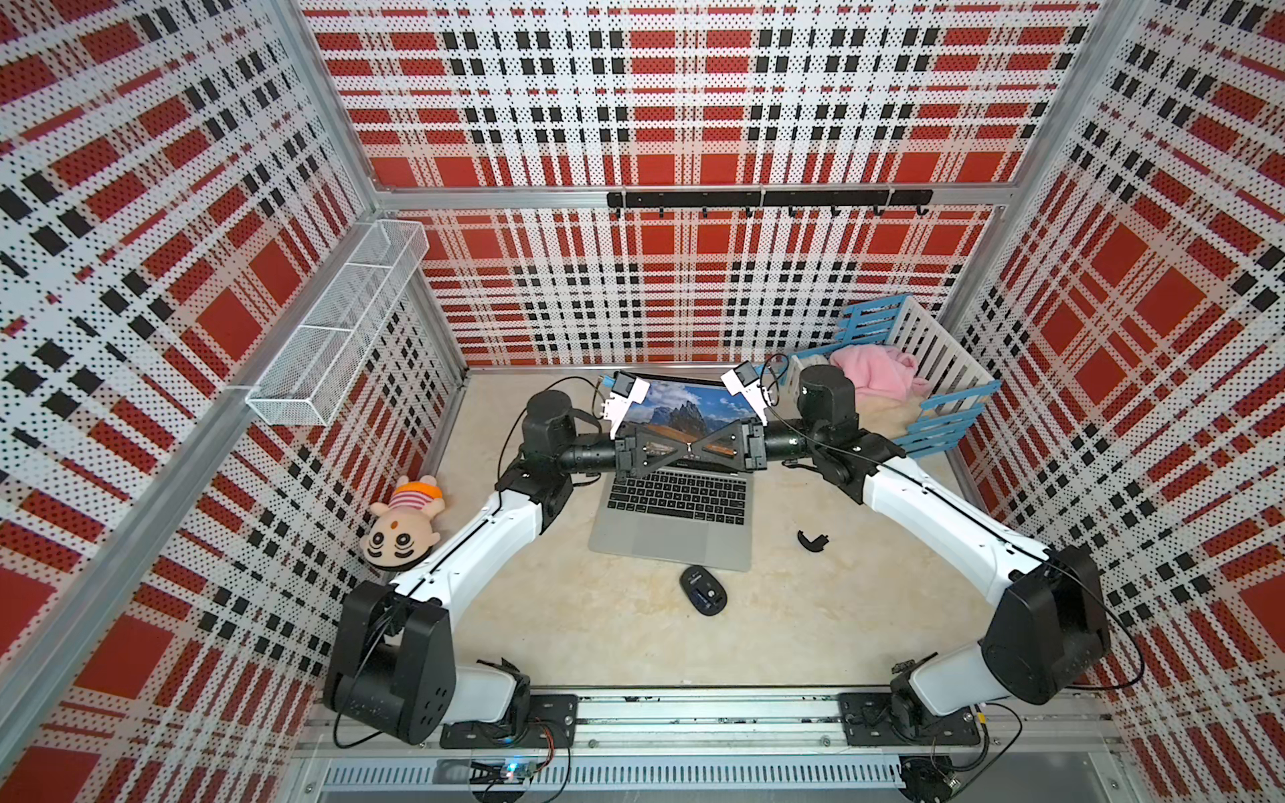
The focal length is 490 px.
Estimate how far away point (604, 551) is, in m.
0.94
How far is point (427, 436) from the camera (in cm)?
115.4
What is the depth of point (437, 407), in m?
1.20
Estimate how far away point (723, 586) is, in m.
0.87
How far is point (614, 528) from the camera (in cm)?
96.9
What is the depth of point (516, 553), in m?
0.57
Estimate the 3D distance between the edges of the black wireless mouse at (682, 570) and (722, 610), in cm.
9.6
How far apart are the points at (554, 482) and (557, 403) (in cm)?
10.2
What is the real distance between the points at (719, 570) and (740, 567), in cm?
4.0
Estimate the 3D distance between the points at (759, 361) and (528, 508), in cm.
84.8
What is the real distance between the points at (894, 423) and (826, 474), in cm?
48.4
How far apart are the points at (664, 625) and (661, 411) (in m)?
0.40
